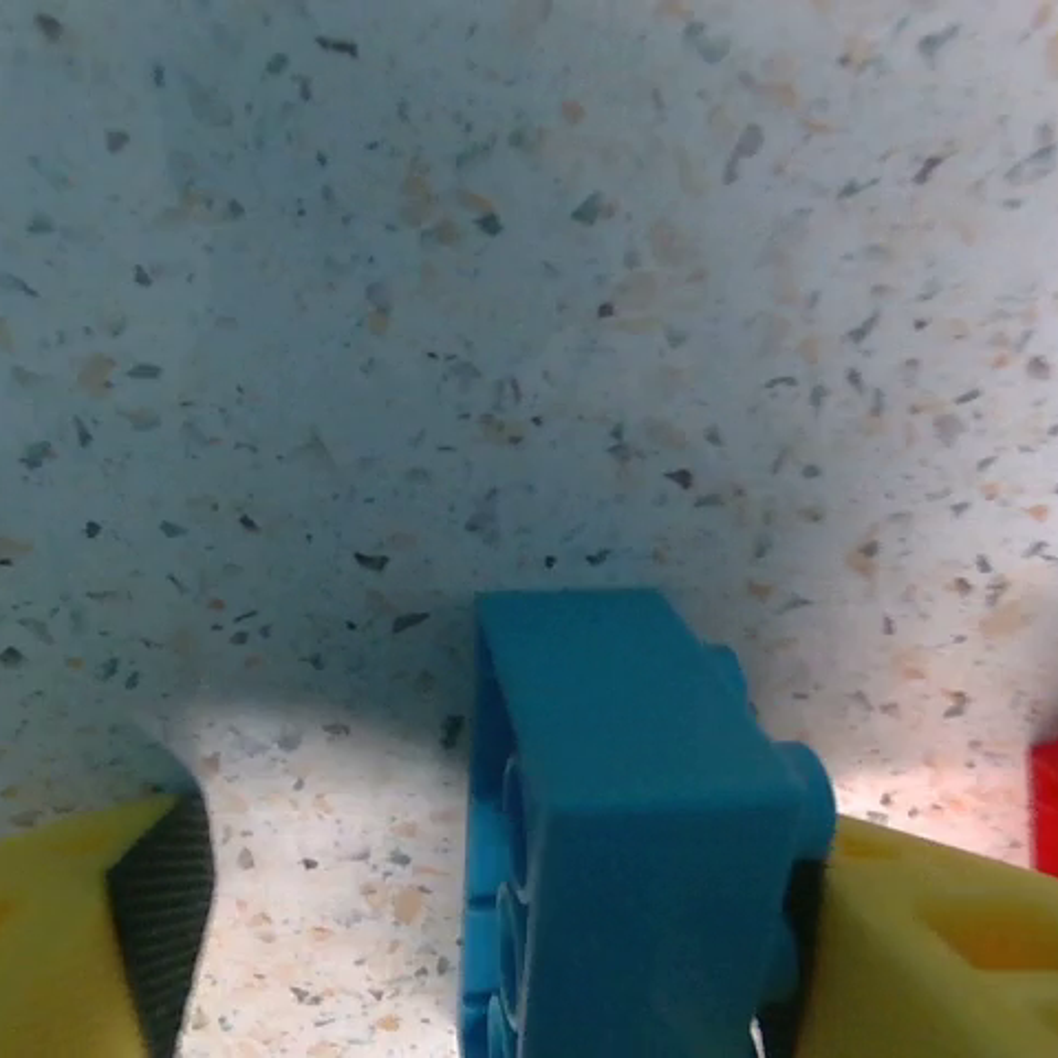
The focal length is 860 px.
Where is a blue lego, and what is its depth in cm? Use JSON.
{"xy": [640, 825], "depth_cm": 5.9}
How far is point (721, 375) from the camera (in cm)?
8.0
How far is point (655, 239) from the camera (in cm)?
7.5
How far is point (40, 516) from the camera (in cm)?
7.7
